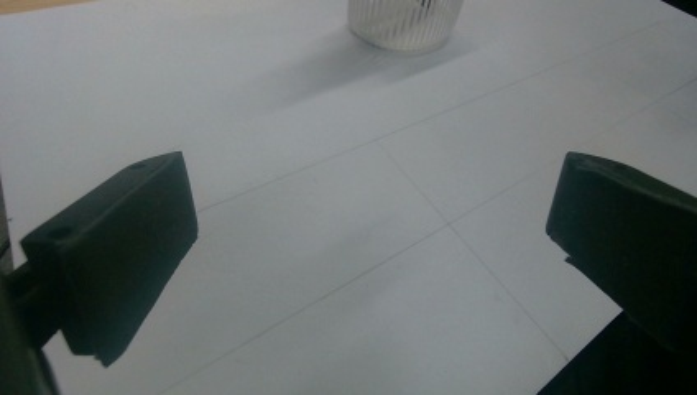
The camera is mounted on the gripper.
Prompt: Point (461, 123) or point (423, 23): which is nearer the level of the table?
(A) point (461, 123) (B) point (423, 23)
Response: (A) point (461, 123)

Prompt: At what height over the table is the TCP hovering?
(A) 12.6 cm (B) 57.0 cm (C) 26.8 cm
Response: (A) 12.6 cm

